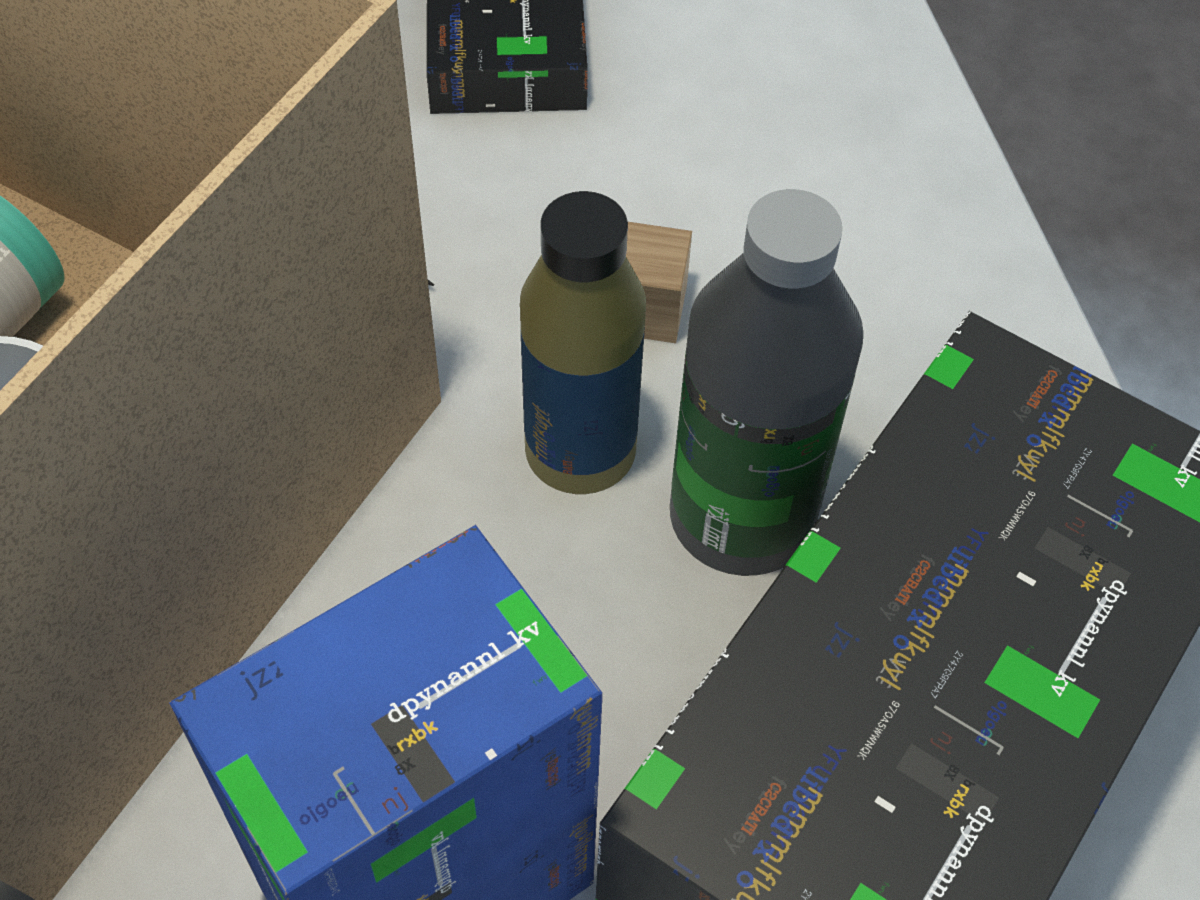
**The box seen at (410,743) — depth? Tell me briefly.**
Somewhere near 43.6 cm.

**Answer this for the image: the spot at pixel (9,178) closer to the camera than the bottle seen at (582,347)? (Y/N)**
N

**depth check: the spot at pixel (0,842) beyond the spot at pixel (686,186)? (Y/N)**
N

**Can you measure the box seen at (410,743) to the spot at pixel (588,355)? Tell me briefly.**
I'd say 19.5 cm.

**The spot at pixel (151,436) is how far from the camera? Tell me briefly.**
Looks like 49.5 cm.

